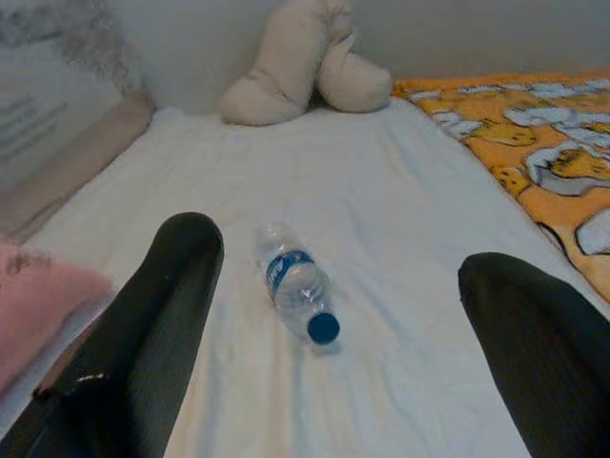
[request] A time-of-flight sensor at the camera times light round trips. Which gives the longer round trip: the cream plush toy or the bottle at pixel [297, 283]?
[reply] the cream plush toy
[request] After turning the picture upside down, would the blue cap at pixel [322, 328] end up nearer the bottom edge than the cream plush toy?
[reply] no
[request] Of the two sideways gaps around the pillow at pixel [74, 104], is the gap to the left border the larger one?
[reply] no
